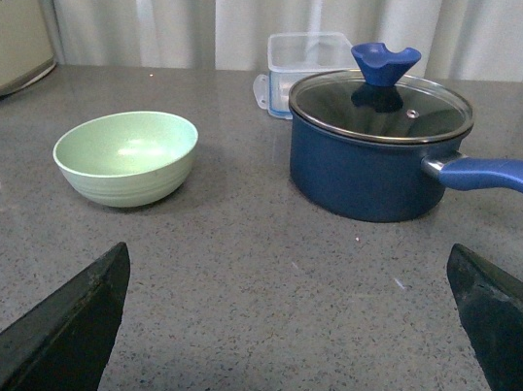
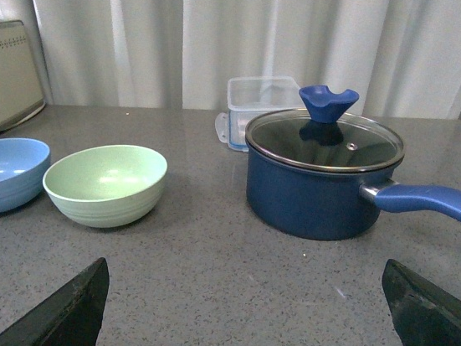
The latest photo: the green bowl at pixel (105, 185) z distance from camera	42.2 cm
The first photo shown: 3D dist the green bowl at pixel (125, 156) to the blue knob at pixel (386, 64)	28.0 cm
